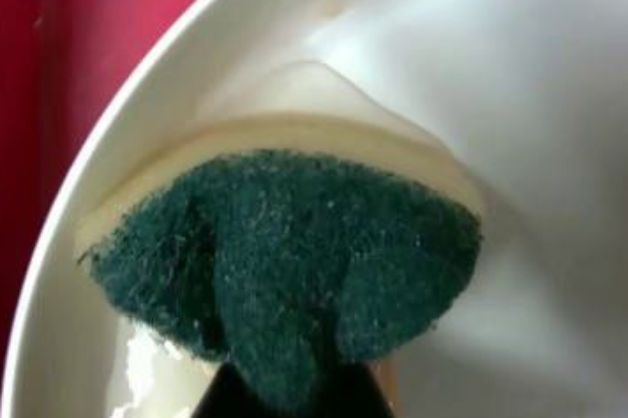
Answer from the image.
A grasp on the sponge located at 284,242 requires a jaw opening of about 1.8 inches.
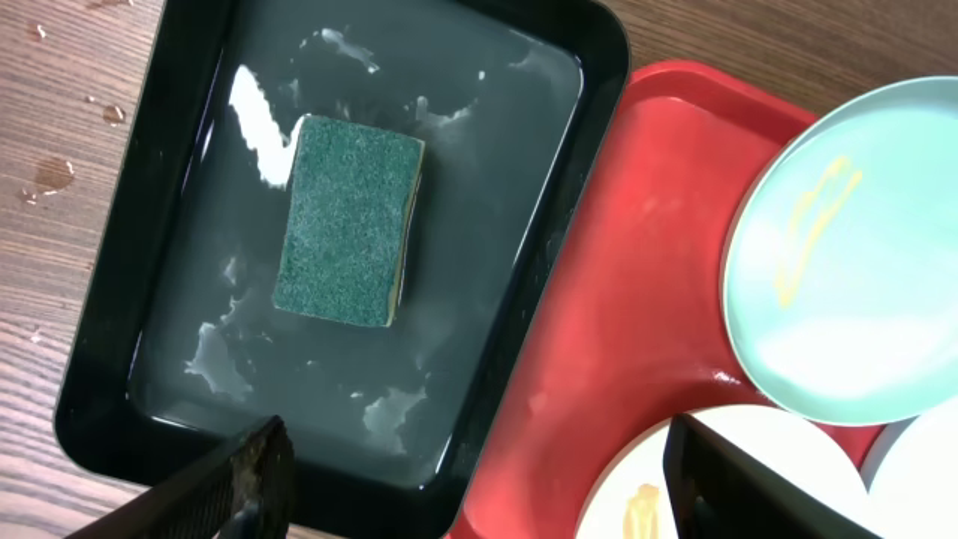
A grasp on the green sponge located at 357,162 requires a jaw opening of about 2.1 inches.
